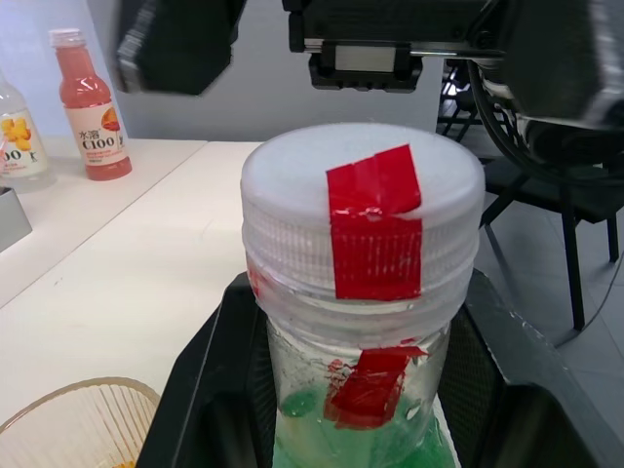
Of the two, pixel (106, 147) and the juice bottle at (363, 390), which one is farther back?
pixel (106, 147)
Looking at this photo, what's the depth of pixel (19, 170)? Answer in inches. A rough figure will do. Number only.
20
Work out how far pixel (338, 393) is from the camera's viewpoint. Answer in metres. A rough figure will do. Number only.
0.06
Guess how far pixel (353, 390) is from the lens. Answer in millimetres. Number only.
61
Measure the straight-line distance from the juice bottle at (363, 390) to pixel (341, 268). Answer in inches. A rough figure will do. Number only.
1
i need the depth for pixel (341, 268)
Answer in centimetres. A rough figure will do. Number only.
5
